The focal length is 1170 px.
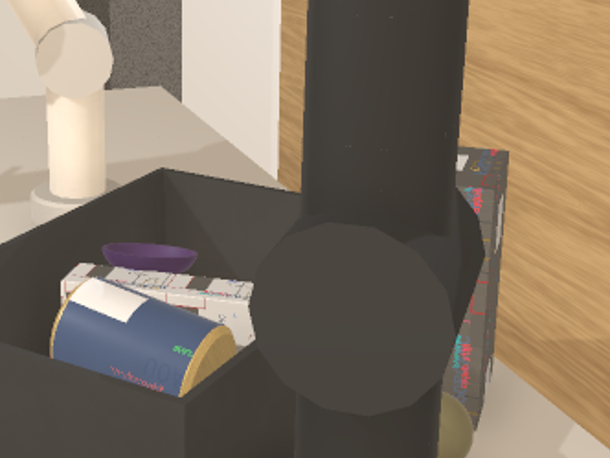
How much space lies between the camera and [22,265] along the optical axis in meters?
0.930

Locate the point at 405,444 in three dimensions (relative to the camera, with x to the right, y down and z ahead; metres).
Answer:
(0.054, 0.119, 0.677)

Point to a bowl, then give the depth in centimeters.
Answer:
[146,262], 93.8 centimeters

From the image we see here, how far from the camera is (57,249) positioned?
970 mm

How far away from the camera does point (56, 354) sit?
0.793 meters

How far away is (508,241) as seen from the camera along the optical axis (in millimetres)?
1412

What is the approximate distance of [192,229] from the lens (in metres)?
1.108

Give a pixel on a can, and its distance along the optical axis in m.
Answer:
(138, 337), 0.771 m

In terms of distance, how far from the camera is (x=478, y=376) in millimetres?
900

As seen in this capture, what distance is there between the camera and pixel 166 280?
0.929 m

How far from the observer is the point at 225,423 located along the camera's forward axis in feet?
2.417

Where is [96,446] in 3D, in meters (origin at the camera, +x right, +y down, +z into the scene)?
(-0.129, 0.135, 0.726)
